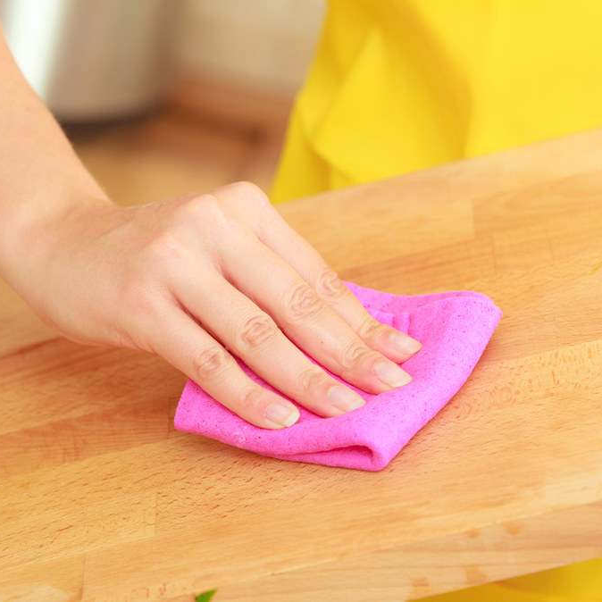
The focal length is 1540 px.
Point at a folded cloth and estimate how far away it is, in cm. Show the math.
Location: (381, 413)
Edges: (178, 429), (500, 319)
Size in the image = √((500 − 178)² + (429 − 319)²) = 340 px
True size ≈ 14.5 cm
Depth = focal length × true size / size in the image = 1540 × 14.5 / 340 = 65.7 cm
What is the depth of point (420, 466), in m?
0.63
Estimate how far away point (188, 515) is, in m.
0.65
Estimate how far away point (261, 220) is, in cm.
70.3
